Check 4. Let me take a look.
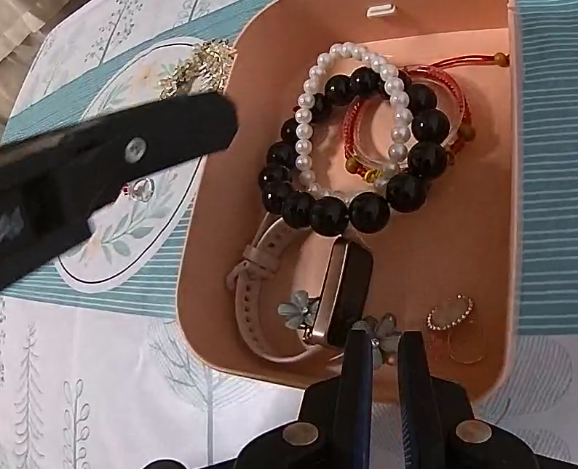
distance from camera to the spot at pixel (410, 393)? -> Estimated at 89 millimetres.
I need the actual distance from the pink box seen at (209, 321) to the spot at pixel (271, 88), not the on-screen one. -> 119 millimetres or so.
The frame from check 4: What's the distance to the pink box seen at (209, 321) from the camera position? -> The pink box seen at (209, 321) sits about 184 millimetres away.
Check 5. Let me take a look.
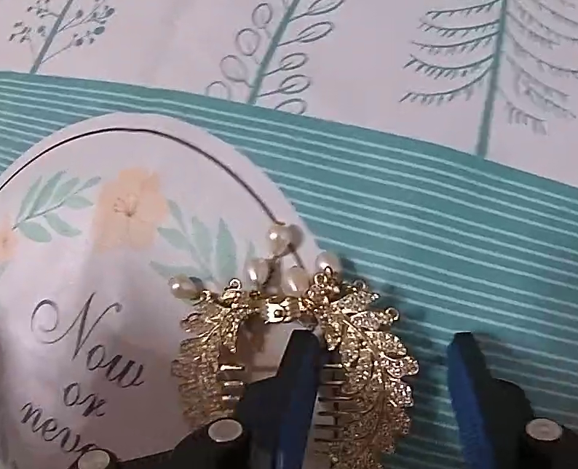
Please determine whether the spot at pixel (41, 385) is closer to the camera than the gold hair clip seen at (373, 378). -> no
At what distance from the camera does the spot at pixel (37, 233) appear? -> Around 165 millimetres.
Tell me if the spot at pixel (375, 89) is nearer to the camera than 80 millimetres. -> no
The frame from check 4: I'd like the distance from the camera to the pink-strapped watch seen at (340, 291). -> It's about 163 millimetres away.
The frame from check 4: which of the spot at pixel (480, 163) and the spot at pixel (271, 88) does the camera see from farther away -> I'd go with the spot at pixel (271, 88).
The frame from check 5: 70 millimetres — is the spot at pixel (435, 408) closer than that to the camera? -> no
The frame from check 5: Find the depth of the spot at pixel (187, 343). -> Around 135 millimetres.
